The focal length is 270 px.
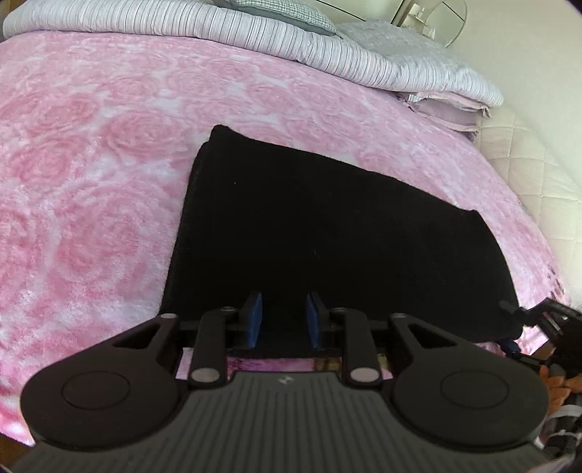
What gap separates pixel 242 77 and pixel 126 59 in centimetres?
26.6

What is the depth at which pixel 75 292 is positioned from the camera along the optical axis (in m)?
0.144

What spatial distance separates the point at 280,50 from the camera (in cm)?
65.2

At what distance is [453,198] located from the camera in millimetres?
487

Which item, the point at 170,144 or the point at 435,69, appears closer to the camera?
the point at 170,144

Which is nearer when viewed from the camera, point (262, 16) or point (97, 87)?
point (97, 87)

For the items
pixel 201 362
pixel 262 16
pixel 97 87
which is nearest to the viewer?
pixel 201 362

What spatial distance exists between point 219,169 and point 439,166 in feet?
1.881

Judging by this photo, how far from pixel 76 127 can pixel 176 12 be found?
1.760 ft

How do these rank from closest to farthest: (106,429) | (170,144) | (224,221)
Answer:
(106,429)
(224,221)
(170,144)

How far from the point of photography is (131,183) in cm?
22.5

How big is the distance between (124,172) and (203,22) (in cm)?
60.5

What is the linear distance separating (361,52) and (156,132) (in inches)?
28.19

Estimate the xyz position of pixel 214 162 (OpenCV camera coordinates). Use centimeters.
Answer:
(-6.6, -6.6, 24.4)

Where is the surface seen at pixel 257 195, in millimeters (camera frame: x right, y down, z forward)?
(-23, -31, 229)

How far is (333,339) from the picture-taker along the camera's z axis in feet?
0.299

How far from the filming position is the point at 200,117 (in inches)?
13.71

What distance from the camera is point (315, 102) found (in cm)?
53.9

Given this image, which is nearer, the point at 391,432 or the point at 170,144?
the point at 391,432

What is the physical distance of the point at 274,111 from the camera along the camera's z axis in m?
0.442

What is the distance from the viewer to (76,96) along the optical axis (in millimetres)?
287

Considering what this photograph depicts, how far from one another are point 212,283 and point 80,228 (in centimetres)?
12.5

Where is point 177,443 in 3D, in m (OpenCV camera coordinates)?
(-0.021, 0.041, 0.037)
